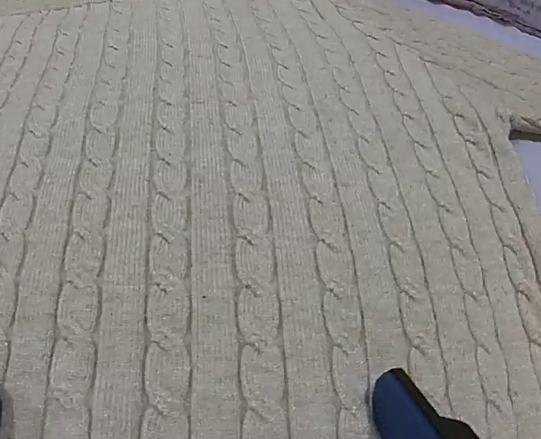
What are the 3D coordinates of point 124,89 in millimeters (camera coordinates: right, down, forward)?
(-60, -56, 177)

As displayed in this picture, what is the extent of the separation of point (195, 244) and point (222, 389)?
0.149ft

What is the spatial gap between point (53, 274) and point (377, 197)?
0.367 feet

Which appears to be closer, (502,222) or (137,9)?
(502,222)

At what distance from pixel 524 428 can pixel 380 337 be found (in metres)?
0.057

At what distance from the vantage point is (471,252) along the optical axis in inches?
5.94

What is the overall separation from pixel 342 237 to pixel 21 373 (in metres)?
0.104

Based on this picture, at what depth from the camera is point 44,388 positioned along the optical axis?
9.6 centimetres

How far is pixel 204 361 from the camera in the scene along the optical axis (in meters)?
0.111

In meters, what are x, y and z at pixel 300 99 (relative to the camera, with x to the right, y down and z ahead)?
(0.014, -0.051, 0.188)

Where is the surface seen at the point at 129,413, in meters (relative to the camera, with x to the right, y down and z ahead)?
(-0.033, 0.047, 0.098)

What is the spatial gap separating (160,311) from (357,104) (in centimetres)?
12.8

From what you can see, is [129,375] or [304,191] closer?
[129,375]

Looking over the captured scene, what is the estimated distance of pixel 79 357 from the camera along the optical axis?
104 millimetres

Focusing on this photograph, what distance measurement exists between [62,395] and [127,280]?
3.8cm

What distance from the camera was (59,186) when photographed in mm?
138

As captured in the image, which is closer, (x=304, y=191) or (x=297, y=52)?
(x=304, y=191)

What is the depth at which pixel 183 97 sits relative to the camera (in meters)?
0.177

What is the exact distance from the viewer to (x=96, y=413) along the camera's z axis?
96 mm

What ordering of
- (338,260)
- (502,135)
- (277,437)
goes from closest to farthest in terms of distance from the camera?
(277,437) → (338,260) → (502,135)

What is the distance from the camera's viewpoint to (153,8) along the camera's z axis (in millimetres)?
229

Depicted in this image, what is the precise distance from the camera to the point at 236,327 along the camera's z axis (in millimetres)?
118

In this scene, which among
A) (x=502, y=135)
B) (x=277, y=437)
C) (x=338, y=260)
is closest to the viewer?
(x=277, y=437)
